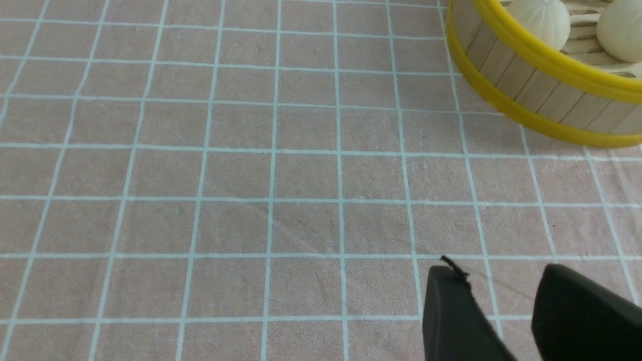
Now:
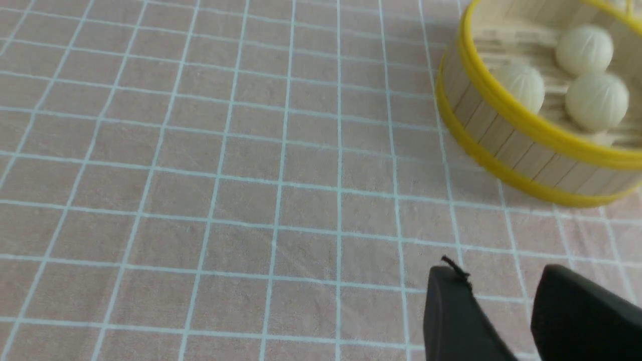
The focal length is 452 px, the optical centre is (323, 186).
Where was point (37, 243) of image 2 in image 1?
[21, 238]
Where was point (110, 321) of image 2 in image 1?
[104, 315]
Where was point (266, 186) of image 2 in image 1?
[258, 155]
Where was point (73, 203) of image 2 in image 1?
[55, 192]
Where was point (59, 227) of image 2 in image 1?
[43, 219]
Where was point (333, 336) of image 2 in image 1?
[339, 312]
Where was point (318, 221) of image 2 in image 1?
[317, 190]
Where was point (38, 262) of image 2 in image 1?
[25, 259]
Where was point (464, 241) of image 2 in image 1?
[482, 197]
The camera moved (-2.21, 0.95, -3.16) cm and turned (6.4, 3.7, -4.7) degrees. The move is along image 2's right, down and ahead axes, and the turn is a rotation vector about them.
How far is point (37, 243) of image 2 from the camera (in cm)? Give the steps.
In image 1: (21, 238)
Lens distortion: small
Without the rotation = (21, 238) rotated by (-6.4, -3.7, 4.7) degrees = (-34, 266)
Disparity in x = -34 - 37 = -71 px
Pixels from centre = -34 - 323 = -357 px
Depth = (focal length * move right - pixels from centre * move ahead) / disparity = (452 * (-2.21) - (-357) * (-3.16)) / (-71) = (-998.92 - 1128.12) / (-71) = -2127.04 / (-71) = 30.0 cm
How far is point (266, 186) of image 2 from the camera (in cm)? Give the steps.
In image 1: (258, 155)
Lens distortion: small
Without the rotation = (258, 155) rotated by (-6.4, -3.7, 4.7) degrees = (229, 199)
Disparity in x = 229 - 266 = -37 px
Pixels from centre = 229 - 323 = -94 px
Depth = (focal length * move right - pixels from centre * move ahead) / disparity = (452 * (-2.21) - (-94) * (-3.16)) / (-37) = (-998.92 - 297.04) / (-37) = -1295.96 / (-37) = 35.0 cm
